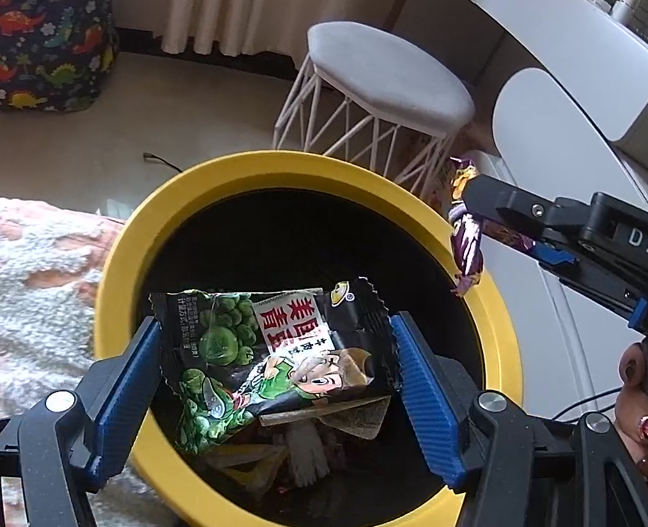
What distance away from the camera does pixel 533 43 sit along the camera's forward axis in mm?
531

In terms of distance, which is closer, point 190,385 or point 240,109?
point 190,385

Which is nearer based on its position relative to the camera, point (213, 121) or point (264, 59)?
point (213, 121)

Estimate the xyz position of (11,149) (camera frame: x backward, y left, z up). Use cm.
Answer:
(-76.1, 81.4, 28.6)

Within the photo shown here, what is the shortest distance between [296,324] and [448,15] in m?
1.335

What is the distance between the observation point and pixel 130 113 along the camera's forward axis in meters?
0.974

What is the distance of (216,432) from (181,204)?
166 mm

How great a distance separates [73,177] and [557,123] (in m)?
1.020

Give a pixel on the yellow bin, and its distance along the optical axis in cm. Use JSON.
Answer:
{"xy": [119, 270], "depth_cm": 18.1}

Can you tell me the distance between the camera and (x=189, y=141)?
39.11 inches

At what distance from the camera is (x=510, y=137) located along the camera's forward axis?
60.6 cm

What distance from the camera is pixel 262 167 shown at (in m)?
0.270

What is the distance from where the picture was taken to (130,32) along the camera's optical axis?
103.2 centimetres

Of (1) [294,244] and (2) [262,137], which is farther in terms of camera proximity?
(2) [262,137]

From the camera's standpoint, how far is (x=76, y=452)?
5.9 cm

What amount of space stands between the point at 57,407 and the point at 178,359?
41 millimetres

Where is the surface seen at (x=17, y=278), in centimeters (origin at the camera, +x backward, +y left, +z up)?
(-18.1, 17.9, -1.3)

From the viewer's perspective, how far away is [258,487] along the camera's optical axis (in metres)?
0.357
